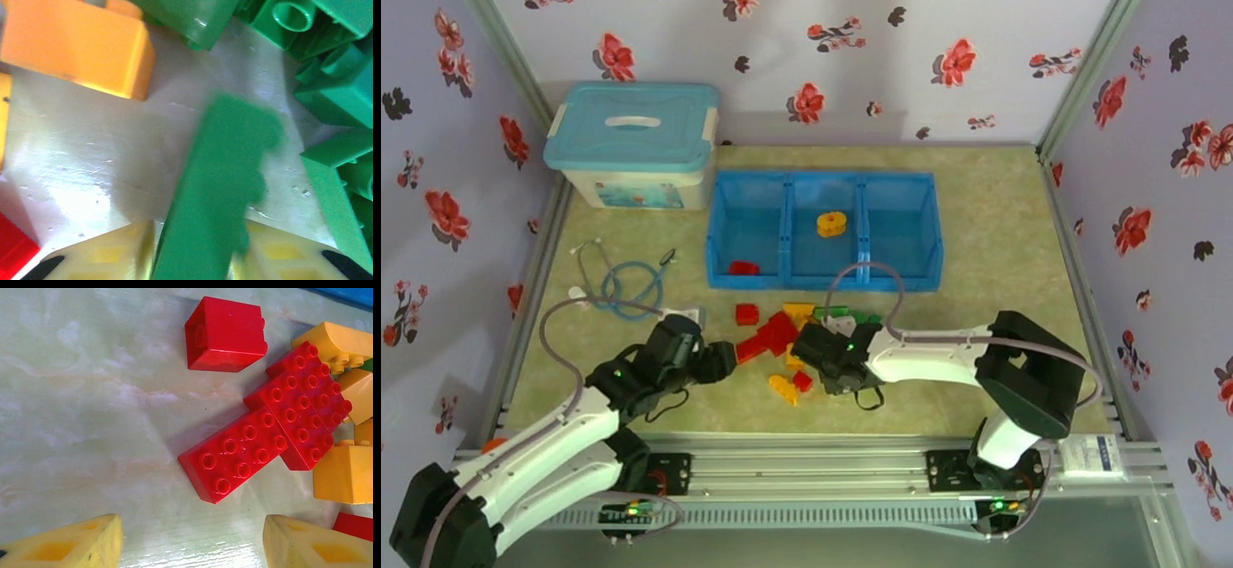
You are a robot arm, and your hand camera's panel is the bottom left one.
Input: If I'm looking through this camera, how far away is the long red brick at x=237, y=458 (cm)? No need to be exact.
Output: 15 centimeters.
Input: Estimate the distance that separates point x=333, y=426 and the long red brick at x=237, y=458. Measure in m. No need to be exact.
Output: 0.08 meters.
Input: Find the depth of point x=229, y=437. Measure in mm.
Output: 147 millimeters.
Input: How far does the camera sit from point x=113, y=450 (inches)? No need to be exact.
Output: 6 inches.
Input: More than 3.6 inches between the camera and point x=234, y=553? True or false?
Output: True.
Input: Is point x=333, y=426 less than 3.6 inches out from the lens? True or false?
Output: False.
